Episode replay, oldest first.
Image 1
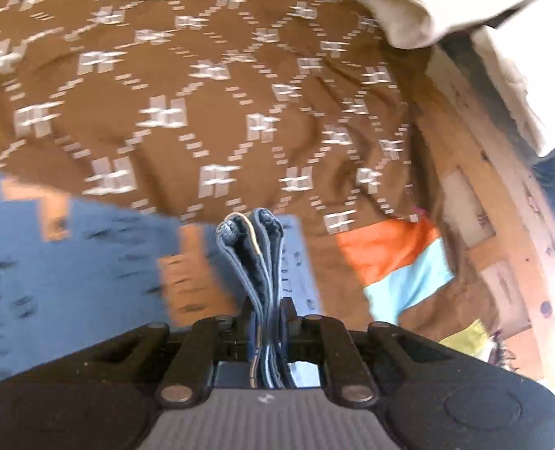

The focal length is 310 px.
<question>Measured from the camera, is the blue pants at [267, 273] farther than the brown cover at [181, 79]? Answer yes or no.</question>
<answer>No.</answer>
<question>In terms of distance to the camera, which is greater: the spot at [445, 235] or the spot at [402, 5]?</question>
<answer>The spot at [445, 235].</answer>
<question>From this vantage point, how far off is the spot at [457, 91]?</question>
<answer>Around 18.6 inches.</answer>
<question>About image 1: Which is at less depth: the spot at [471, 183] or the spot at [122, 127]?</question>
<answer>The spot at [122, 127].</answer>
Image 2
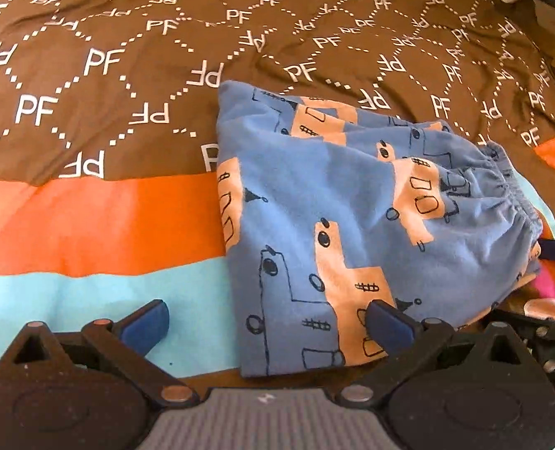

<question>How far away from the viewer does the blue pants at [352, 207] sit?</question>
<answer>Around 6.7 inches.</answer>
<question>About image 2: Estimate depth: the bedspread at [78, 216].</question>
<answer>Around 5.9 inches.</answer>
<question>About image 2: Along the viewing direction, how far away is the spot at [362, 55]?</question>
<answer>Around 11.1 inches.</answer>
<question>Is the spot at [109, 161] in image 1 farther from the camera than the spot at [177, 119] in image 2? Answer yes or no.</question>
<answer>No.</answer>
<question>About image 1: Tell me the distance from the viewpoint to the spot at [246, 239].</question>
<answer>Around 5.5 inches.</answer>
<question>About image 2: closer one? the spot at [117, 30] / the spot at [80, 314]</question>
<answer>The spot at [80, 314].</answer>
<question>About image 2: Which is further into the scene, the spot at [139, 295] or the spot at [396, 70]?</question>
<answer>The spot at [396, 70].</answer>
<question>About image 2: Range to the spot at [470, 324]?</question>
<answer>Around 5.3 inches.</answer>
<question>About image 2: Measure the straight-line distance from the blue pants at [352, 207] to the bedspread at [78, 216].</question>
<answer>Around 6.2 inches.</answer>
